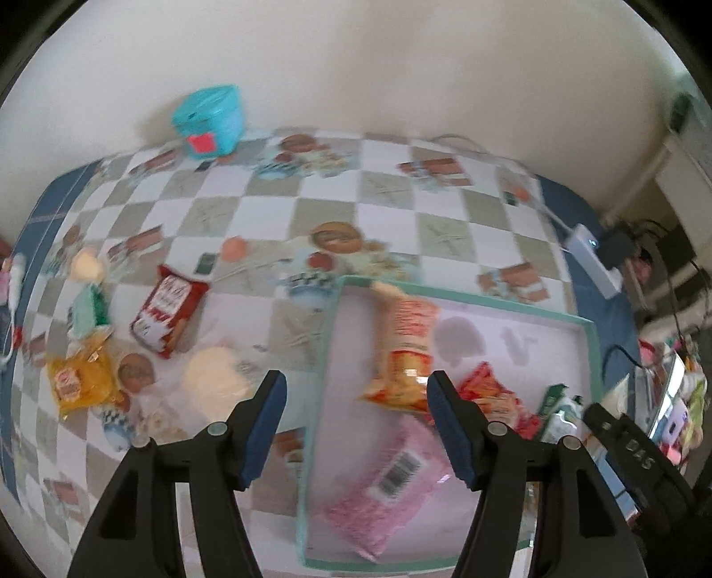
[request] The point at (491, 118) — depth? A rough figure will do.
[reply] approximately 30 cm
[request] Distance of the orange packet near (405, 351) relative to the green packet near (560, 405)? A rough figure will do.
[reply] approximately 17 cm
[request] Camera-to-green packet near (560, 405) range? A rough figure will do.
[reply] approximately 19 cm
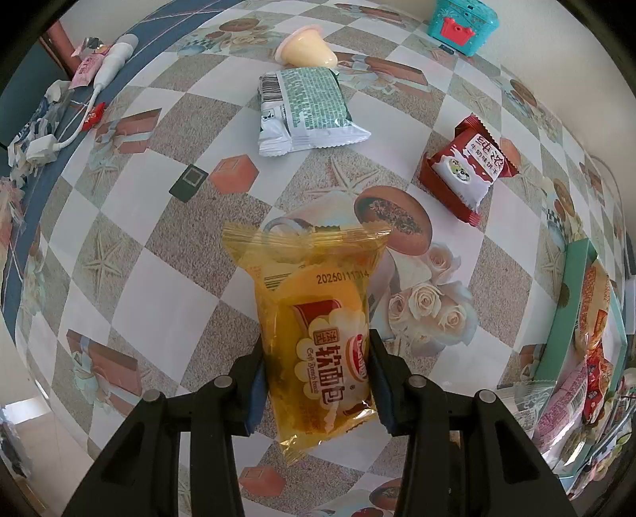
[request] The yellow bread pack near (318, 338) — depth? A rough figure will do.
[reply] approximately 9 cm
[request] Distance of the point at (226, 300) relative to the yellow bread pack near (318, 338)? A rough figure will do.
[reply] approximately 7 cm
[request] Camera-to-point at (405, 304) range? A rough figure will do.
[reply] approximately 14 cm
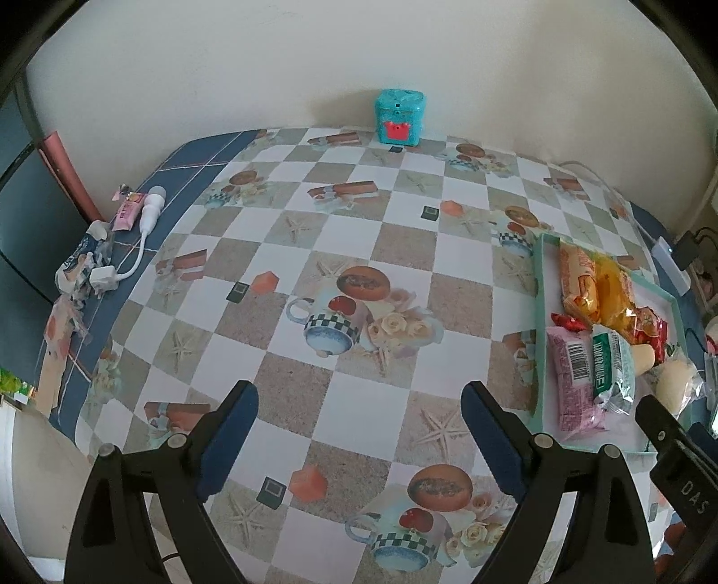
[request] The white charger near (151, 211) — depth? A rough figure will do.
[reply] approximately 35 cm
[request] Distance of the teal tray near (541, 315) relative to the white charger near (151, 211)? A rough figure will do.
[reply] approximately 57 cm
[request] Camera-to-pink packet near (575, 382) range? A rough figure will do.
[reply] approximately 17 cm
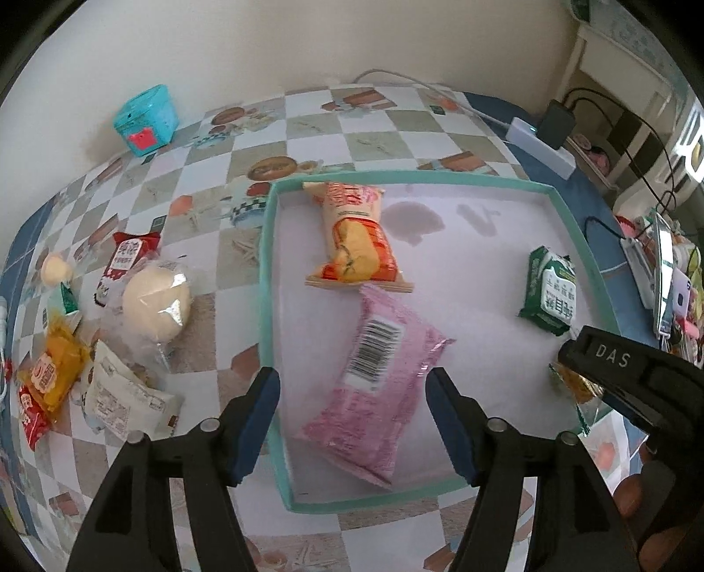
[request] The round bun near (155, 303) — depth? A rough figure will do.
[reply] approximately 15 cm
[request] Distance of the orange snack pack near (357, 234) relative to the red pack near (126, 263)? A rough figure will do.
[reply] approximately 20 cm
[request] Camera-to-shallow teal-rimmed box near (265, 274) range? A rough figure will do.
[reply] approximately 17 cm
